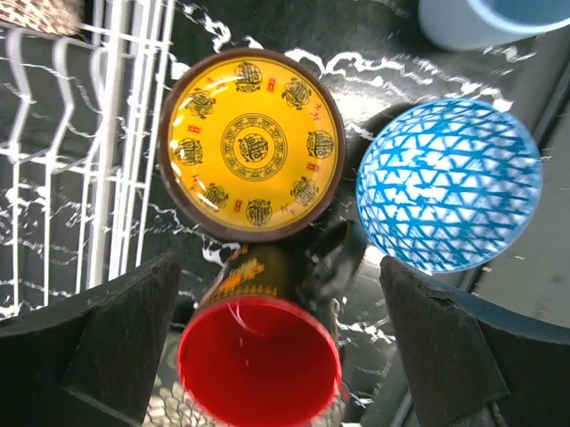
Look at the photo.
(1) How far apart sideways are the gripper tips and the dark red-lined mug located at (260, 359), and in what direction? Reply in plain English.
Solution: My estimate is 2.0 cm left.
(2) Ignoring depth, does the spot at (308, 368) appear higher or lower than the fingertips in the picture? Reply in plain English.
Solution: The spot at (308, 368) is lower in the picture.
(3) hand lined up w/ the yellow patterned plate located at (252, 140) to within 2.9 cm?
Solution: No
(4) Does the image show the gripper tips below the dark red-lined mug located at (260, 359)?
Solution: No.
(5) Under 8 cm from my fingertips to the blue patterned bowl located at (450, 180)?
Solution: No
